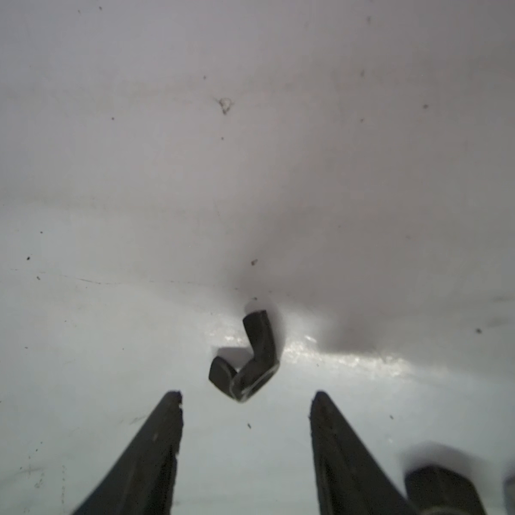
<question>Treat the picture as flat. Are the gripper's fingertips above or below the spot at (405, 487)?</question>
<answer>above</answer>
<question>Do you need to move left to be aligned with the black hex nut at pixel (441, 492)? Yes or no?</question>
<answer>no</answer>
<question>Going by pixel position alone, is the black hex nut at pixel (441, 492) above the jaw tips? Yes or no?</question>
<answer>no</answer>
